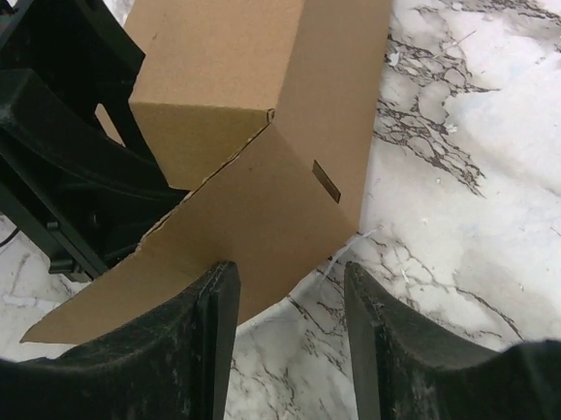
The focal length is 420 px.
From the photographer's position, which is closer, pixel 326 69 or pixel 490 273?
pixel 326 69

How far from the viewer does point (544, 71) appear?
202mm

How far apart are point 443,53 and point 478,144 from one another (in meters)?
0.059

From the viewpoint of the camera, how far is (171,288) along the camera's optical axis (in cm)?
15.3

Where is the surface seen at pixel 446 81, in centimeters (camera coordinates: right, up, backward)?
(8.7, 6.8, -21.7)

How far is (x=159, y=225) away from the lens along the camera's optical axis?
0.418ft

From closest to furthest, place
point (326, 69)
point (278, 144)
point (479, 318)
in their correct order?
point (278, 144) < point (326, 69) < point (479, 318)

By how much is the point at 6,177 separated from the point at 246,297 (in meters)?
0.097

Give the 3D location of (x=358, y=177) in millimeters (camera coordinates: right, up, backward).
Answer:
(35, 14, -187)

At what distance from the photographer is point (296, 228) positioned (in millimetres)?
157

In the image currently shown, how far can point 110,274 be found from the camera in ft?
0.462

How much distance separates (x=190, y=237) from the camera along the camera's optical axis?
135 millimetres

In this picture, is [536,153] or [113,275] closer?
[113,275]

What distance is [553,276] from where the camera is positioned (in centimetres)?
16.9

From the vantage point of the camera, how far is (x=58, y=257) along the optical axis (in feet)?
0.588

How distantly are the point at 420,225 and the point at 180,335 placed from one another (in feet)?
0.462

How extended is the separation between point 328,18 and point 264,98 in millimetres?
57

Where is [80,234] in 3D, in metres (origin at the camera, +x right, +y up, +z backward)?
(-0.075, -0.009, -0.163)

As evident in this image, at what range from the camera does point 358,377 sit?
0.375ft

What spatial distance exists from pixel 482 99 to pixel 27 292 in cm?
27.7

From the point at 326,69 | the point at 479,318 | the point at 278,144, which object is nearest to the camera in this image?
the point at 278,144
